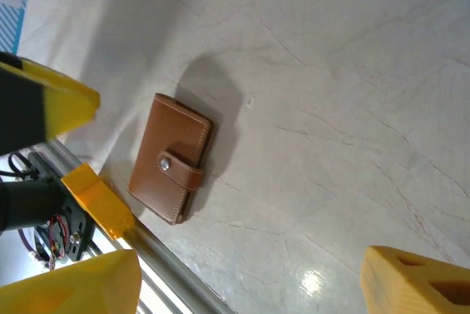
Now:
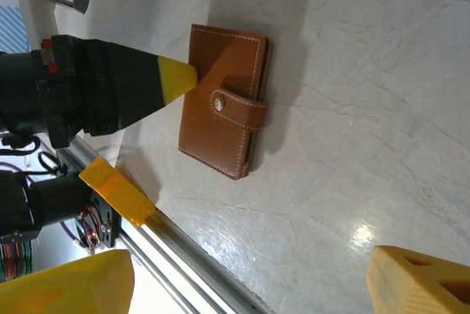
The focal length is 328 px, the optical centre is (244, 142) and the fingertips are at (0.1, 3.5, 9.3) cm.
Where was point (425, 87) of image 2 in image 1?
[423, 129]
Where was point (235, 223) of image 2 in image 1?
[225, 240]
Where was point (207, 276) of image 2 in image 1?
[184, 295]
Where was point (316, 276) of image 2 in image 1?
[305, 295]
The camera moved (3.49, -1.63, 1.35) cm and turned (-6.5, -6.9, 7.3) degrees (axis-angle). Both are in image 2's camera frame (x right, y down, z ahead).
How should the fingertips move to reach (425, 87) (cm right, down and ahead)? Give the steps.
Match in image 1: (423, 129)
Lens distortion: small
Without the rotation = (423, 129) rotated by (6.5, 6.9, -7.3) degrees = (476, 61)
Parallax in x = 476 - 425 = 51 px
Pixels from centre = 476 - 244 = 232 px
Depth = (focal length * move right - pixels from centre * move ahead) / parallax = (328 * 3.49 - 232 * 1.35) / 51 = (1144.72 - 313.2) / 51 = 831.52 / 51 = 16.3 cm
Right of the camera = (x - centre x) * depth / focal length = (425 - 244) * 16.3 / 328 = 9.0 cm
Down from the camera = (y - centre y) * depth / focal length = (87 - 142) * 16.3 / 328 = -2.7 cm
From the fingertips = (right, down, depth) - fingertips = (9.0, -2.7, 16.3) - (0.1, 3.5, 9.3) = (8.9, -6.2, 7.0) cm
Would closing now pinch that exact spot? no
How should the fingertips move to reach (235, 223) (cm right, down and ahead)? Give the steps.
Match in image 1: (225, 240)
Lens distortion: small
Without the rotation = (225, 240) rotated by (6.5, 6.9, -7.3) degrees = (274, 200)
Parallax in x = 274 - 235 = 39 px
Pixels from centre = 274 - 244 = 30 px
Depth = (focal length * move right - pixels from centre * move ahead) / parallax = (328 * 3.49 - 30 * 1.35) / 39 = (1144.72 - 40.5) / 39 = 1104.22 / 39 = 28.3 cm
Right of the camera = (x - centre x) * depth / focal length = (235 - 244) * 28.3 / 328 = -0.8 cm
Down from the camera = (y - centre y) * depth / focal length = (223 - 142) * 28.3 / 328 = 7.0 cm
From the fingertips = (right, down, depth) - fingertips = (-0.8, 7.0, 28.3) - (0.1, 3.5, 9.3) = (-0.9, 3.5, 19.0) cm
Would closing now pinch that exact spot? no
